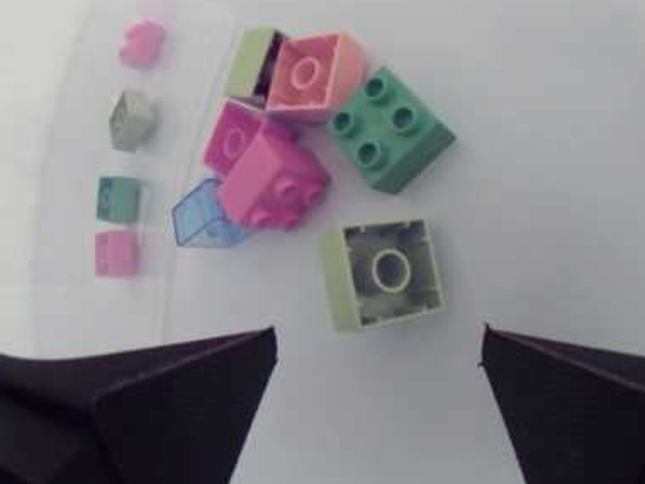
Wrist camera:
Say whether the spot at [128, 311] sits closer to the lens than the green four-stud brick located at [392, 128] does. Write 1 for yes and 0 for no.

0

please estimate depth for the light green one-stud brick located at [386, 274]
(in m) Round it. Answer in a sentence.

Looking through the camera, the light green one-stud brick located at [386, 274] is about 0.12 metres away.

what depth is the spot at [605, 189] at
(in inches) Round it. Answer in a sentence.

The spot at [605, 189] lies at roughly 4 inches from the camera.

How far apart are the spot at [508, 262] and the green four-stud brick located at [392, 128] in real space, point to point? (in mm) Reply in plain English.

Straight-line distance, the spot at [508, 262] to the green four-stud brick located at [392, 128]: 57 millimetres.

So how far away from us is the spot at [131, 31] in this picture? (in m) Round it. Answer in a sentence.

The spot at [131, 31] sits 0.25 metres from the camera.

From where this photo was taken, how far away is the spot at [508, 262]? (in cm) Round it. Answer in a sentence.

The distance from the camera to the spot at [508, 262] is 11 centimetres.

